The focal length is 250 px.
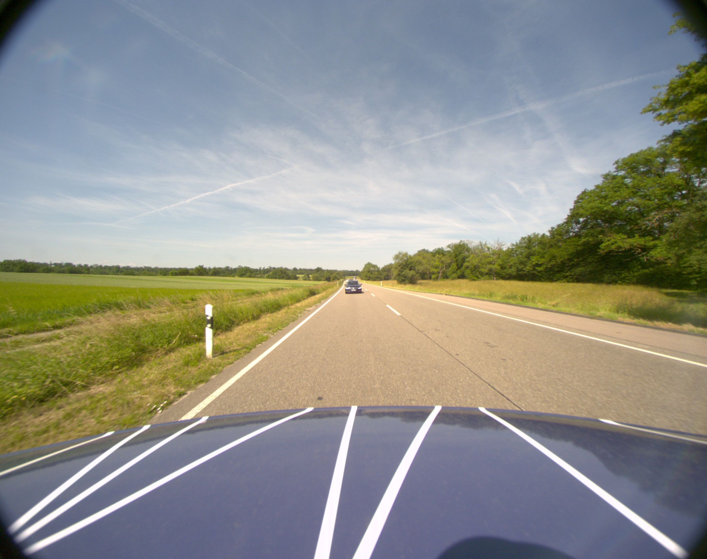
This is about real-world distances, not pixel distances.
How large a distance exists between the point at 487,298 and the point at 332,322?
13.0m

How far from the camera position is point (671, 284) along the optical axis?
37.2m

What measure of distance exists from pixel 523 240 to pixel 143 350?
92.8 meters

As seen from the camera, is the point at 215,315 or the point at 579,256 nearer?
the point at 215,315

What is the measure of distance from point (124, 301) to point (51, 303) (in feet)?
8.64

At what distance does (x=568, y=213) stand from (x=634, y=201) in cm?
2644

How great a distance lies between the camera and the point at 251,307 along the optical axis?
11.8m

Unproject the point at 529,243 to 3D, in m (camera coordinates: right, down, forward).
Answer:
(45.53, -9.99, 64.67)

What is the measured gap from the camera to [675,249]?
28.9 meters

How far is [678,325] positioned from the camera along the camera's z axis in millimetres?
8405

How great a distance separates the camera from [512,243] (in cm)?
7679

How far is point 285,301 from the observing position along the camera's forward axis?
1552cm

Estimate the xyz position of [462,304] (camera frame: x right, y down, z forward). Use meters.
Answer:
(6.57, 1.33, 15.15)

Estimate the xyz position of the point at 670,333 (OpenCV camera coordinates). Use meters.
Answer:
(8.95, 1.44, 7.03)

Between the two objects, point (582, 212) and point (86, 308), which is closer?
point (86, 308)

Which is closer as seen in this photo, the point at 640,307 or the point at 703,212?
the point at 640,307

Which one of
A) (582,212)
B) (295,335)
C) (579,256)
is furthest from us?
(579,256)

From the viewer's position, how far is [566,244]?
54.0 meters

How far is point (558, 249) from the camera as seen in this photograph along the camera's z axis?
57.0 meters

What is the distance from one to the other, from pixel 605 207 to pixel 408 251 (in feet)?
111

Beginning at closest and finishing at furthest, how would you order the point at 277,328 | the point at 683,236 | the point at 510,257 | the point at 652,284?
the point at 277,328 → the point at 683,236 → the point at 652,284 → the point at 510,257

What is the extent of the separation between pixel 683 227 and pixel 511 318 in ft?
119

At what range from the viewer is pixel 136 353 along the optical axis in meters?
5.10
